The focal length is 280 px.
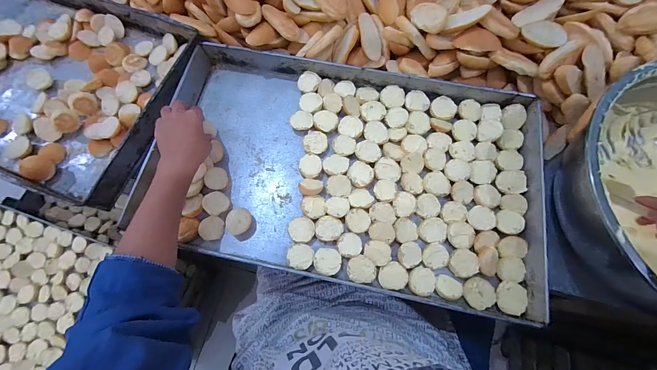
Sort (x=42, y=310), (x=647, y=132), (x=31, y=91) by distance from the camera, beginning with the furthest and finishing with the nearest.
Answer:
1. (x=42, y=310)
2. (x=31, y=91)
3. (x=647, y=132)

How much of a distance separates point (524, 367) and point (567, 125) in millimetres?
714

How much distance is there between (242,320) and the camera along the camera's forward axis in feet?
1.59

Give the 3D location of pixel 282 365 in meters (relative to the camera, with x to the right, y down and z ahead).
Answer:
(-0.044, 0.175, 0.275)

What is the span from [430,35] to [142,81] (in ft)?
1.74

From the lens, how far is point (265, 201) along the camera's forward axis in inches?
19.05

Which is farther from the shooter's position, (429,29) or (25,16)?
(25,16)

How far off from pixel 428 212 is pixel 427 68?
0.847 ft

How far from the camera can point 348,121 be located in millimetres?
510

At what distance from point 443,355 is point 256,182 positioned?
385 millimetres

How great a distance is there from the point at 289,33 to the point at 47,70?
487 millimetres

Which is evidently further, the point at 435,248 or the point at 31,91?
the point at 31,91

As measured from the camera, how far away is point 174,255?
371 mm

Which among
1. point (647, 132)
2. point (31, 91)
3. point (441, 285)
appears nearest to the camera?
point (441, 285)

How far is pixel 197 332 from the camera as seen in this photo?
36.77 inches

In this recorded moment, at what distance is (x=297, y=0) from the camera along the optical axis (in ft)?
1.68

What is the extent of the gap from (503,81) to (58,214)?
44.02 inches

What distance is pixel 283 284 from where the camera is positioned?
514mm

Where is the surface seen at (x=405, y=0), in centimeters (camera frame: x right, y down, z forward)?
(14.2, -34.0, 52.3)

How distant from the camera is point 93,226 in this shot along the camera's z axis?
75.9 cm

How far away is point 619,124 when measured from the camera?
486 mm

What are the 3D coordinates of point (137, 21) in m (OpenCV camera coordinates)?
(-0.374, -0.321, 0.557)

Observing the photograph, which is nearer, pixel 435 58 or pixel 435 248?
pixel 435 248
